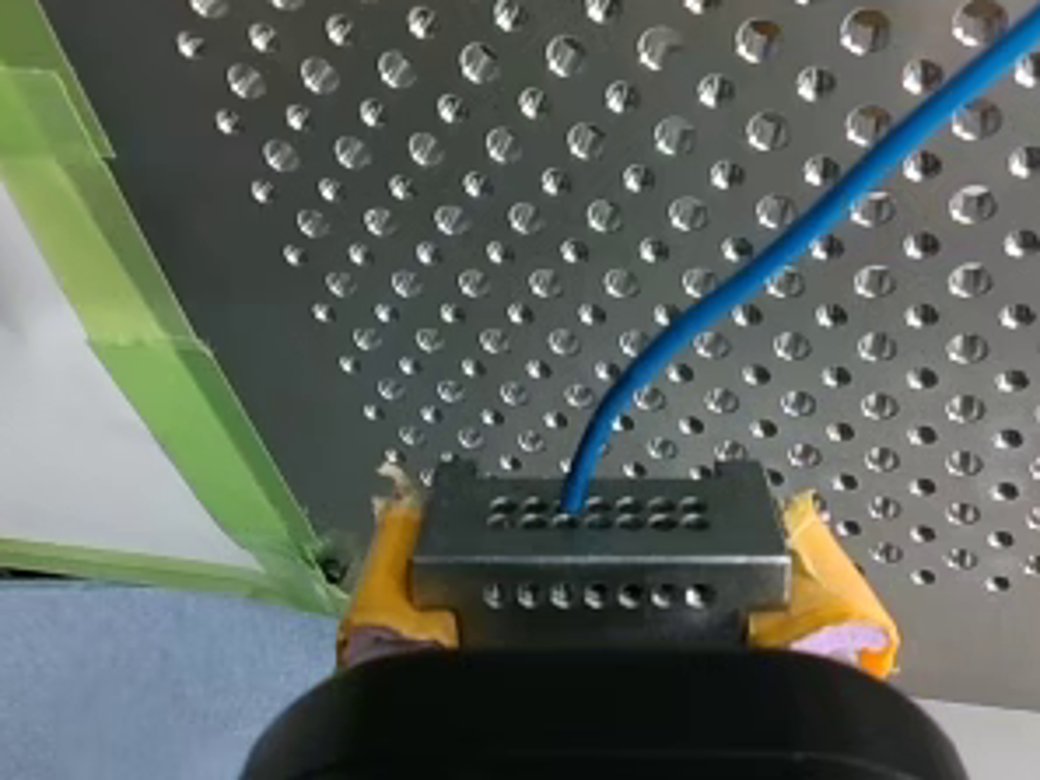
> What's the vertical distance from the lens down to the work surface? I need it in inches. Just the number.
7.8
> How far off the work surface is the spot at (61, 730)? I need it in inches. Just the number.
1.1
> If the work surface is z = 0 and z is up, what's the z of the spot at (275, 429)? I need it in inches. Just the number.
0.0
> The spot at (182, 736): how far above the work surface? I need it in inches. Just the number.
0.7
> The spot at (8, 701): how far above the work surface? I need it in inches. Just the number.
1.0
